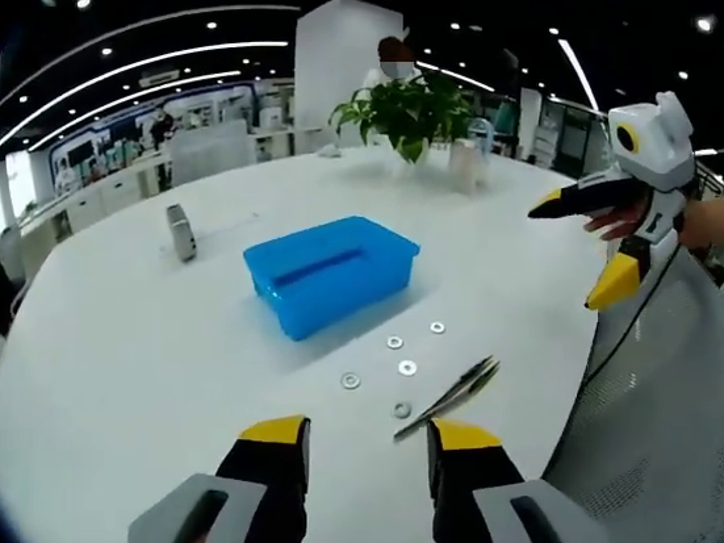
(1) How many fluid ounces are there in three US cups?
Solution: Three US cups hold 24 US fluid ounces.
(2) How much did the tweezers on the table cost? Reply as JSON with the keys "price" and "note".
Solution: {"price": null, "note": "The photo can't show what the tweezers cost."}
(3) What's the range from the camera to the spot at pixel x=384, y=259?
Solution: 36.0 centimeters.
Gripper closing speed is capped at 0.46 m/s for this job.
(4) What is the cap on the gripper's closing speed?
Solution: The gripper's closing speed is capped at 0.46 m/s.
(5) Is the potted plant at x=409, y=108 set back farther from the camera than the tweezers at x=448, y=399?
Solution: Yep.
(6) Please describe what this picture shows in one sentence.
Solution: A wide-angle view of a white table holding a blue plastic box, several small metal washers, a pair of tweezers and a leafy green plant, with yellow-tipped gripper jaws in the foreground and a large, brightly lit room behind.
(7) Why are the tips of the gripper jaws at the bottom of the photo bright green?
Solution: They aren't green; the tips of those jaws are yellow.
